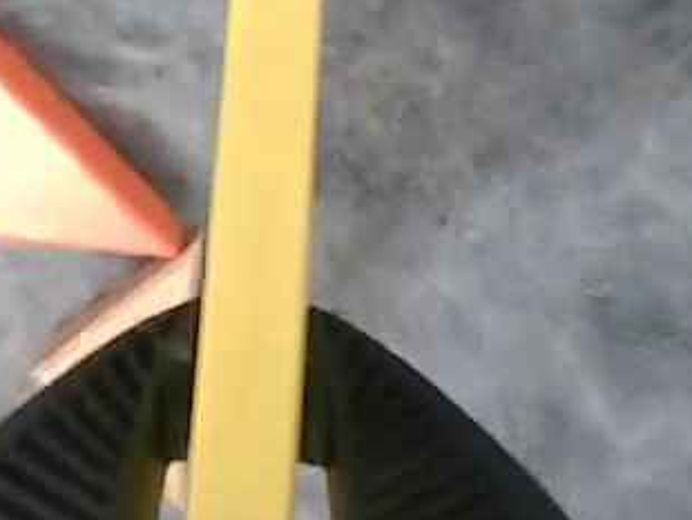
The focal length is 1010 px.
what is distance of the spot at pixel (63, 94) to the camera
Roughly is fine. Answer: Maybe 5 in.
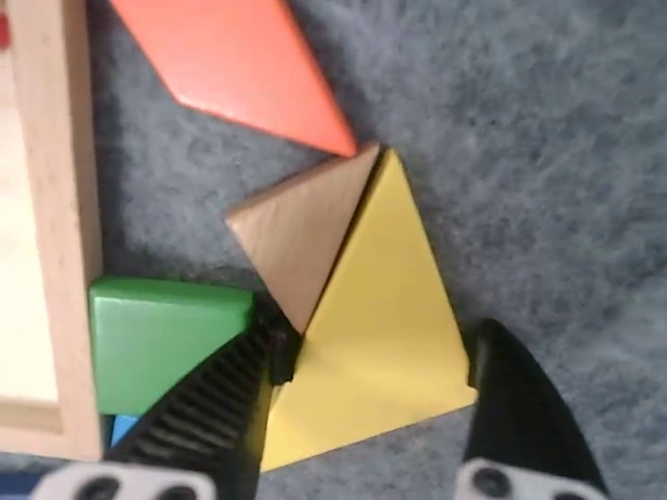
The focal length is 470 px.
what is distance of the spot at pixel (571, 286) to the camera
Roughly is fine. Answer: Maybe 4 in.
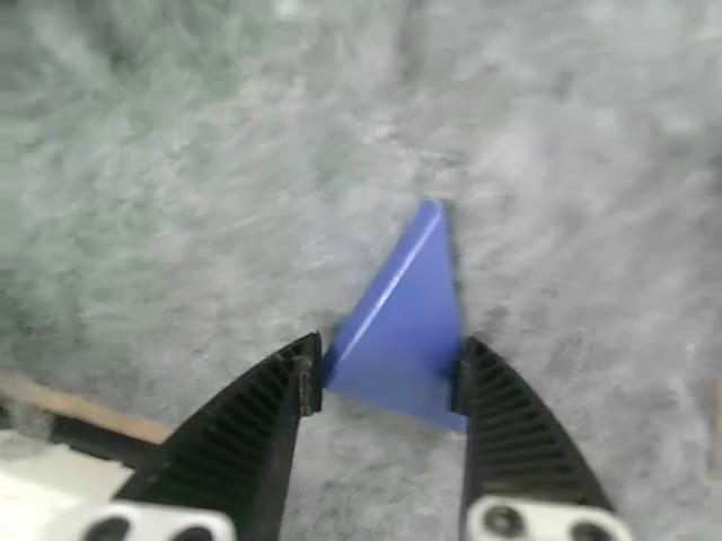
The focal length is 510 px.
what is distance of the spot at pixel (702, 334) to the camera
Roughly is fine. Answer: Maybe 5 in.
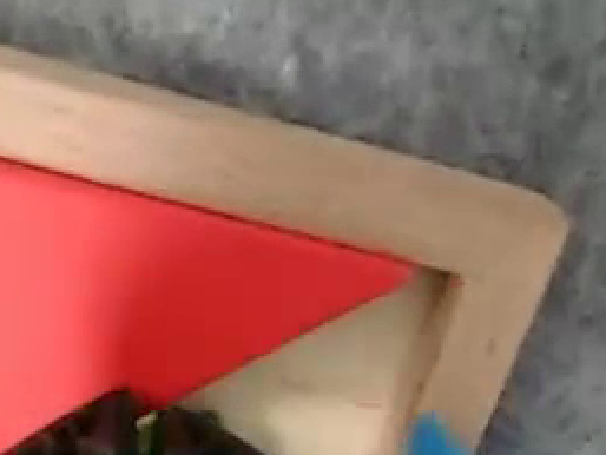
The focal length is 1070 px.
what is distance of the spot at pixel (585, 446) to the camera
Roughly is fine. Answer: Maybe 6 in.
